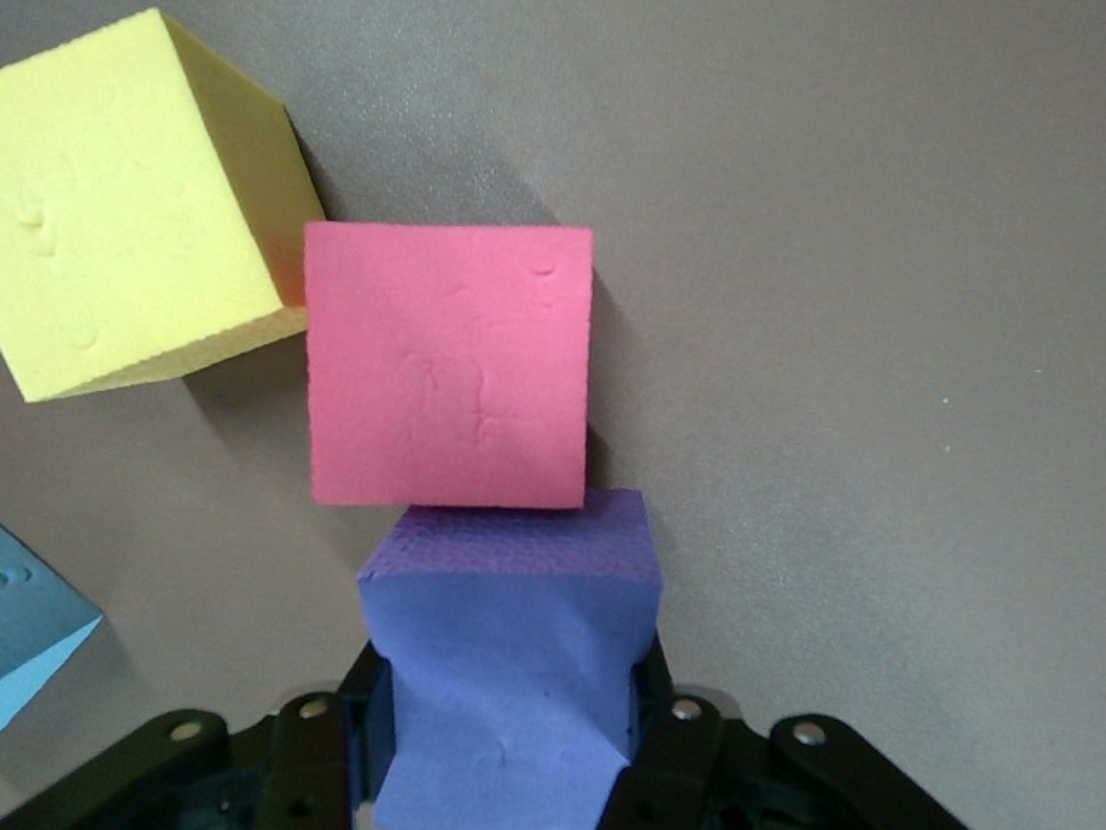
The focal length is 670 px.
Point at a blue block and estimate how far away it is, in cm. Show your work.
Pixel: (512, 618)
Edges: (394, 672), (639, 657)
Size in the image = √((639 − 394)² + (672 − 657)²) = 245 px
Real size ≈ 4.9 cm
Distance from the camera = focal length × real size / size in the image = 670 × 4.9 / 245 = 13.4 cm
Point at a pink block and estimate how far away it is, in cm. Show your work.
Pixel: (446, 332)
Edges: (444, 504), (449, 227)
Size in the image = √((449 − 444)² + (504 − 227)²) = 277 px
Real size ≈ 5.8 cm
Distance from the camera = focal length × real size / size in the image = 670 × 5.8 / 277 = 14.0 cm
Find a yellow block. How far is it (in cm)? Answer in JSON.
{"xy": [159, 199], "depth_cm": 13.5}
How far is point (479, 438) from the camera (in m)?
0.142
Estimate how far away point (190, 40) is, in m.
0.140
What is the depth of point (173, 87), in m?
0.131
